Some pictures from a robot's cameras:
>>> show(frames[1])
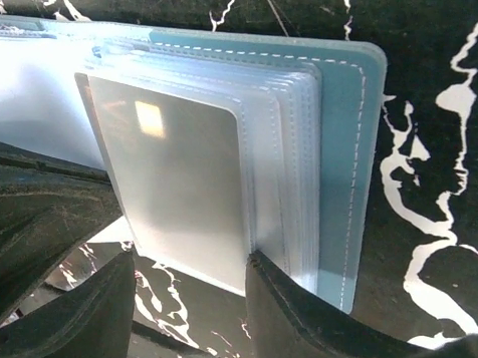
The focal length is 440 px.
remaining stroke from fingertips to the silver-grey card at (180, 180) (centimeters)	1.2
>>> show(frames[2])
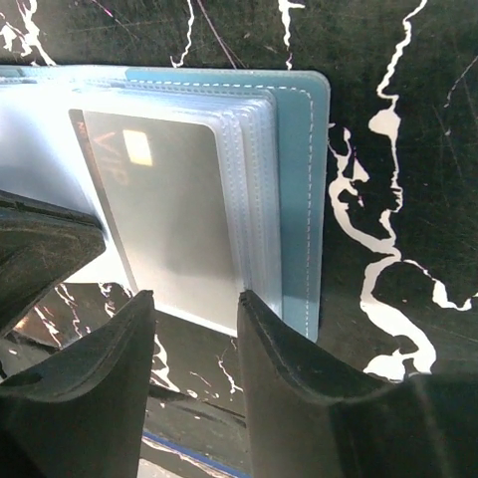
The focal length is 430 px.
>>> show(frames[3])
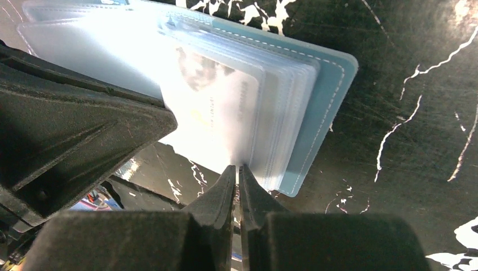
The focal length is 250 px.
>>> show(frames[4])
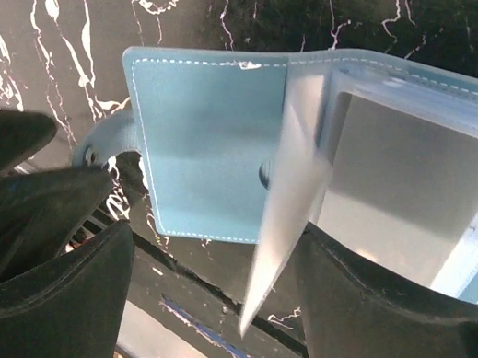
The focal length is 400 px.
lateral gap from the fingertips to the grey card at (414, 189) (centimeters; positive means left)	-7.1
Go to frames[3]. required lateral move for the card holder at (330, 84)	right
